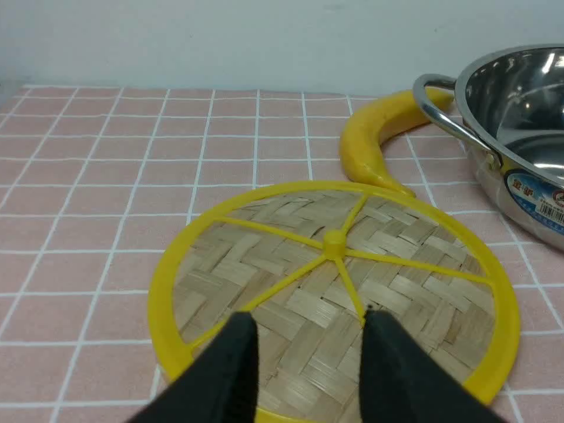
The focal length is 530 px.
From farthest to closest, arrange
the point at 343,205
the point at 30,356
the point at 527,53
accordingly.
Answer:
the point at 527,53 → the point at 343,205 → the point at 30,356

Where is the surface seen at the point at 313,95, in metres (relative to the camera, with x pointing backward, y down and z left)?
(-0.544, -0.119, -0.032)

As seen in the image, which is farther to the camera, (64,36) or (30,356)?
(64,36)

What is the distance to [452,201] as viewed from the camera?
0.40 m

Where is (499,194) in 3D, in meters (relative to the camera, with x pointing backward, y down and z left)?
(-0.357, -0.012, -0.148)

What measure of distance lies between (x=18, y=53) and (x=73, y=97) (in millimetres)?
69

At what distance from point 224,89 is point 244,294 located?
0.32 meters

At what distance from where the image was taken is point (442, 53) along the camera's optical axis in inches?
20.89

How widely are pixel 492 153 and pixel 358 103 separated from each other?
0.21 m

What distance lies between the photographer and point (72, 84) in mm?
558

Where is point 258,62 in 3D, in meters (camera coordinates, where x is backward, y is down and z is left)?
(-0.539, -0.150, 0.023)

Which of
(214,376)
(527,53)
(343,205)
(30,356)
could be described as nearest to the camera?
(214,376)

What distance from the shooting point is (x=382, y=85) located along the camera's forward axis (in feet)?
1.81

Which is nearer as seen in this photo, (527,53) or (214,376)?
(214,376)

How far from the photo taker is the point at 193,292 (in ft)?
0.99

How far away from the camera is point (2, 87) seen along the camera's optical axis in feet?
1.84

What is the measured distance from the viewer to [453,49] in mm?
528

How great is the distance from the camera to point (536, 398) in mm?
273

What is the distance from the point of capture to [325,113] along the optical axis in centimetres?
51.2

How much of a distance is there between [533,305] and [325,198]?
149 mm

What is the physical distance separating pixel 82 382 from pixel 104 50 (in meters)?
0.36

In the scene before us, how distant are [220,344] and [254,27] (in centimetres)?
46.6

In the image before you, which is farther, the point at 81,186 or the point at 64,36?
the point at 64,36
